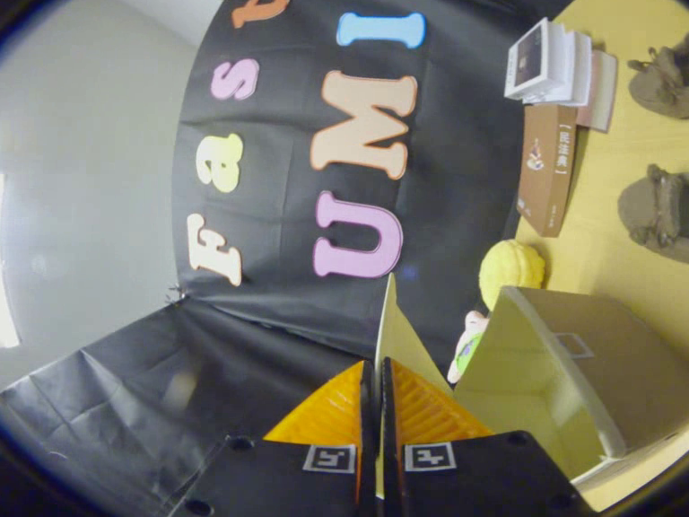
Of the two, the point at x=528, y=266 and the point at x=405, y=270, the one nearest the camera is the point at x=528, y=266.
Of the two, the point at x=284, y=330 and the point at x=408, y=144, the one nearest the camera is the point at x=408, y=144.
The camera is separated from the point at x=289, y=196 by 1048 mm.
The estimated depth of the point at x=206, y=189 from the camera is 1166 mm.
Seen from the camera, the point at x=336, y=323 lies at a depth of 1166 mm.
